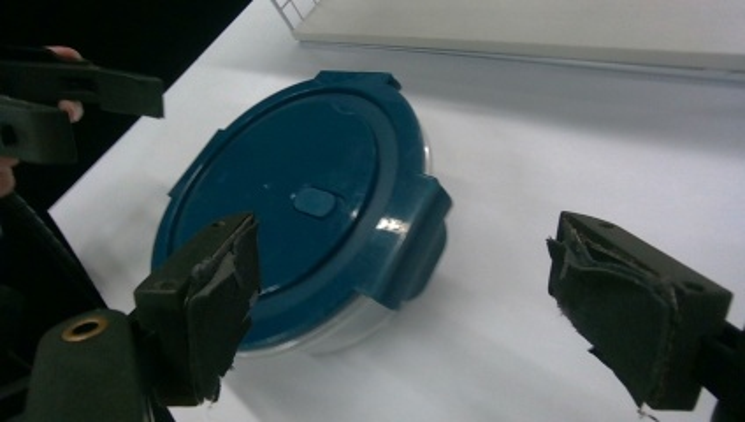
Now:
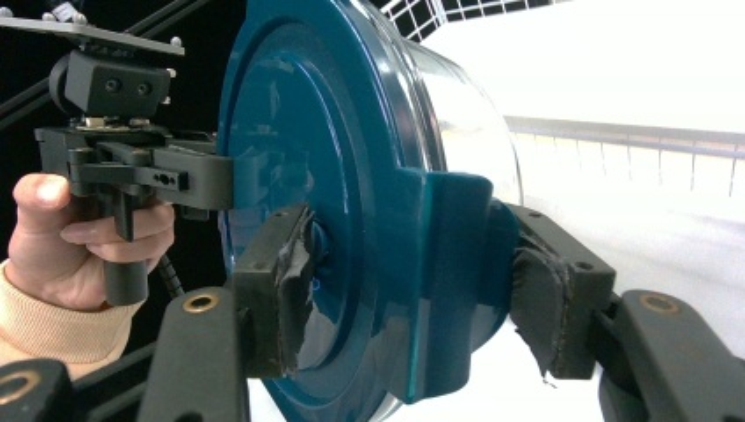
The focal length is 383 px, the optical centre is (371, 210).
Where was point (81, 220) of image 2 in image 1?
out of view
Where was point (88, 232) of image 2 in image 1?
out of view
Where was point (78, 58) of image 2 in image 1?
out of view
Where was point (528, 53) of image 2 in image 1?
out of view
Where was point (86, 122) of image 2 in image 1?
out of view
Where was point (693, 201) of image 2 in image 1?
out of view
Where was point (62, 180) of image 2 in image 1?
out of view
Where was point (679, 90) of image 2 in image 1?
out of view
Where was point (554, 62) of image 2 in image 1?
out of view
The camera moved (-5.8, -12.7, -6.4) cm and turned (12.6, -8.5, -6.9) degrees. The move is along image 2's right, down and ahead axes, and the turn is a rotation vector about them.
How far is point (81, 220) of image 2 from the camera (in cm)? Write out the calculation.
Match in image 1: out of view, so can't triangulate
Depth ≈ 22.8 cm
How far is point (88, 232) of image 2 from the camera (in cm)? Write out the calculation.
Match in image 1: out of view, so can't triangulate
Depth ≈ 22.1 cm
